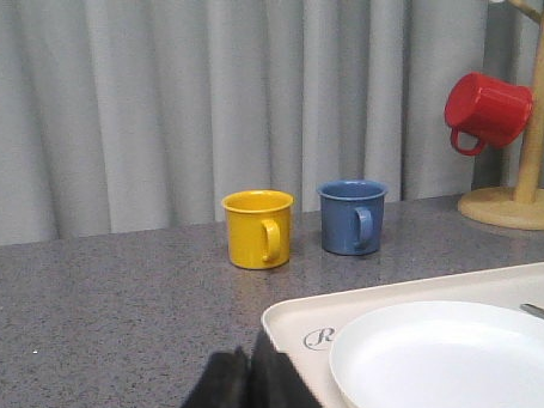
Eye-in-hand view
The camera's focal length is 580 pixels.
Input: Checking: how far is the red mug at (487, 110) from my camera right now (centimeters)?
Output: 68.1 cm
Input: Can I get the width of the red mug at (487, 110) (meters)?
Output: 0.098 m
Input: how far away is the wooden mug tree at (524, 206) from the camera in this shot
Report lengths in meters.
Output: 0.758 m
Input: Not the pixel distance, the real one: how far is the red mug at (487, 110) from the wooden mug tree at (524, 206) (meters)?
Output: 0.150 m
